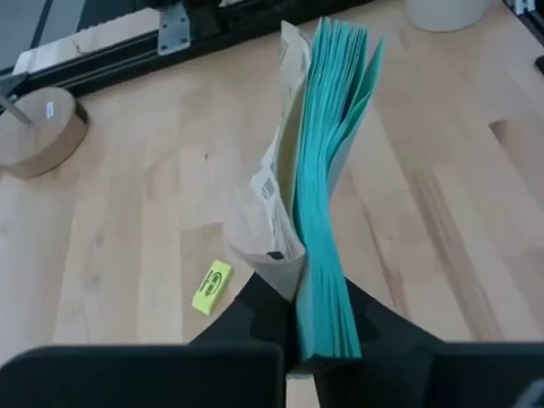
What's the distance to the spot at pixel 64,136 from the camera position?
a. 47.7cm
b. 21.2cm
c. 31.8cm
a
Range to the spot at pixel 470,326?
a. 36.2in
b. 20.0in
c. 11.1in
c
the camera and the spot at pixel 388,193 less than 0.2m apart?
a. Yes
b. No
b
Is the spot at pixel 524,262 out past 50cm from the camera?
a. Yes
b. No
b
